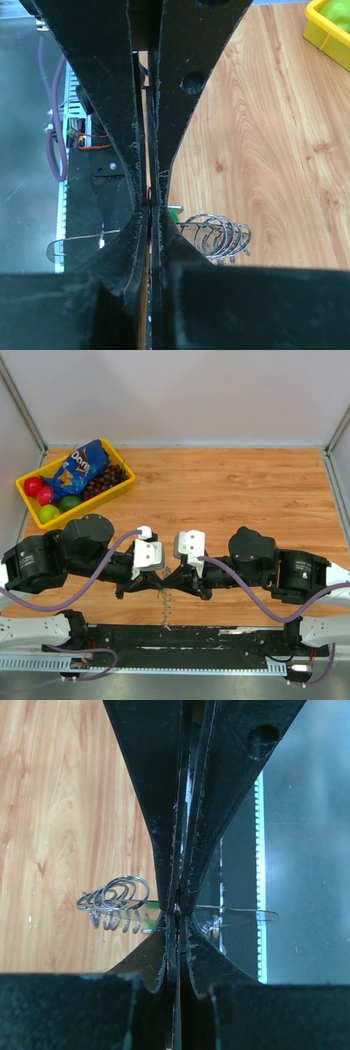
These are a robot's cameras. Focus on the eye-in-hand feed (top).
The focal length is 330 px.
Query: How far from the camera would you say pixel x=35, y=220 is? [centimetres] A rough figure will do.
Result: 47 centimetres
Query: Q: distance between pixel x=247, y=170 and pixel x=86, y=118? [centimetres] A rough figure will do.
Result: 27 centimetres
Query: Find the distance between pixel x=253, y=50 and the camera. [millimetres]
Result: 617 millimetres
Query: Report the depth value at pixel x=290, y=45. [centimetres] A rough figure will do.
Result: 62 centimetres
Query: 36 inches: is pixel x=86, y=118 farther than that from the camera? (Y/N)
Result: N
